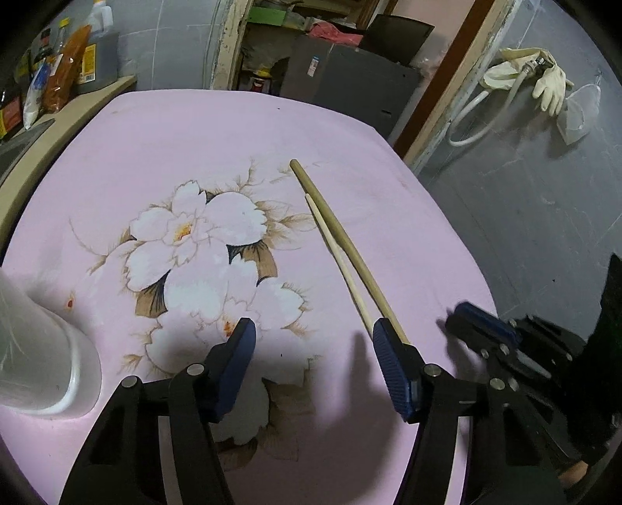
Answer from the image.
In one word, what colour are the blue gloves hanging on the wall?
White.
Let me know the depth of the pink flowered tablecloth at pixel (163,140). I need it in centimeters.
about 18.7 centimetres
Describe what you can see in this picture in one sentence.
Two thin sticks lie on a pink table surface with a floral pattern beside a whitish container, with black gripper parts in the foreground, bottles on a counter at the upper left, and gloves hanging on a grey wall.
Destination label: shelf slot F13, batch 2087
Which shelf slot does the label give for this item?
The label gives shelf slot F13.
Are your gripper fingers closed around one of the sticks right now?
No, they're not.
